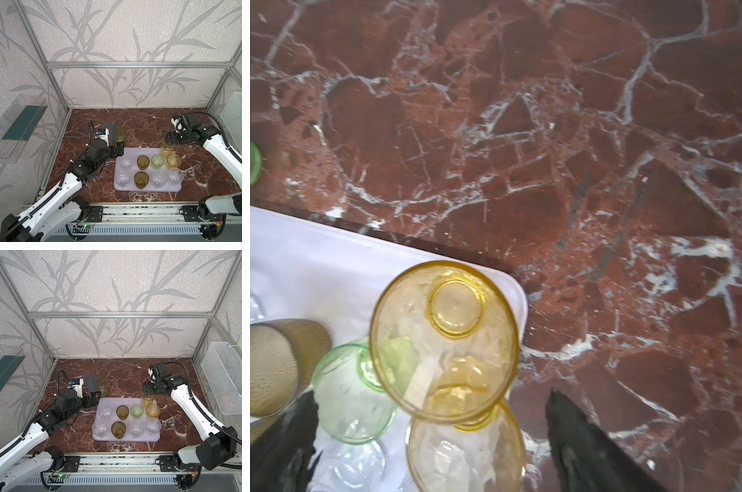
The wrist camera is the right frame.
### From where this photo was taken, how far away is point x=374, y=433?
0.201 m

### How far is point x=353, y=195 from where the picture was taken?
0.288 m

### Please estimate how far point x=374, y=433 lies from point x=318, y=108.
0.326 m

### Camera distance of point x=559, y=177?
0.310 m

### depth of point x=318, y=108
0.290 m

